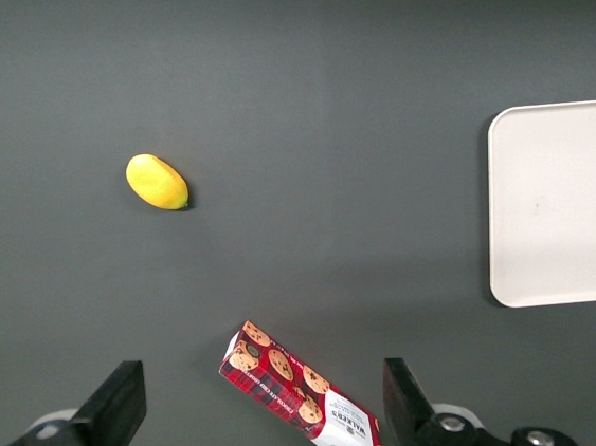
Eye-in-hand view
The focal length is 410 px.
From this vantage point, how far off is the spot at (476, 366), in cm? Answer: 58.2
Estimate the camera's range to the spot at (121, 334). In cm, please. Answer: 57.2
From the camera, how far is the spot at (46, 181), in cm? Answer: 54.6
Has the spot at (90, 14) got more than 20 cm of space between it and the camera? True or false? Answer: true
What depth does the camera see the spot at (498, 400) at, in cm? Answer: 58.9
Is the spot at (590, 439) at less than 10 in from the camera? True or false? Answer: false
